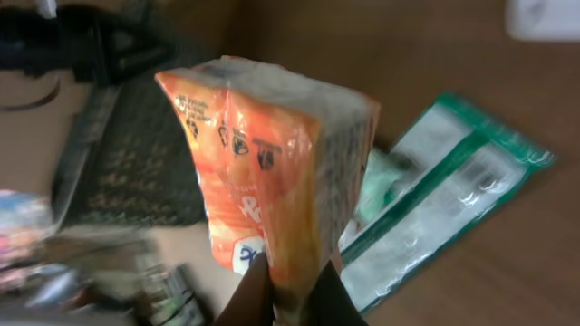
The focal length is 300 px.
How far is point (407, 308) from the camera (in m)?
0.333
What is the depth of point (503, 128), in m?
0.314
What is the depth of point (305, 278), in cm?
7.3
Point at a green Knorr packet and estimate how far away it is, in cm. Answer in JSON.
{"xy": [469, 158], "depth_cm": 31.6}
